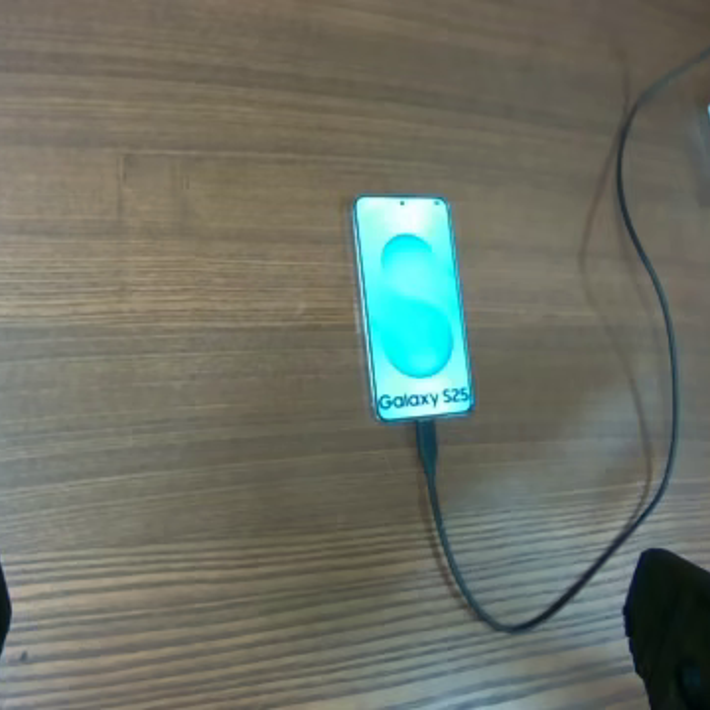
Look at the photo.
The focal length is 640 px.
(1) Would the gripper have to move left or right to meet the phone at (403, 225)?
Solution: right
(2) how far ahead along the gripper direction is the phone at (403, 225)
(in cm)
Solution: 34.3
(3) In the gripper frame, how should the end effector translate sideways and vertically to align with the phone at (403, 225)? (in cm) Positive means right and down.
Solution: 5.2, 3.5
